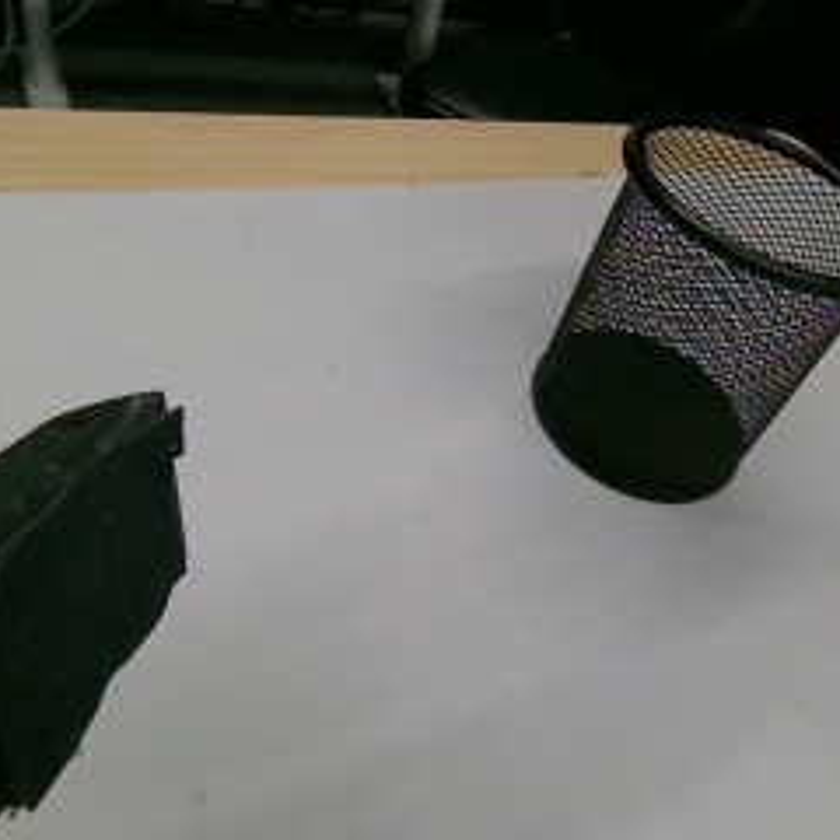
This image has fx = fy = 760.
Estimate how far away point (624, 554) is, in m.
0.242
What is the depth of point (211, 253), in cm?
28.4
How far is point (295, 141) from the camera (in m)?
0.394
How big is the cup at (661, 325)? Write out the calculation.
True size ≈ 12.7 cm
Endpoints: (558, 444), (812, 155)
Size in pixels = √((812 - 558)² + (444 - 155)²) = 385 px
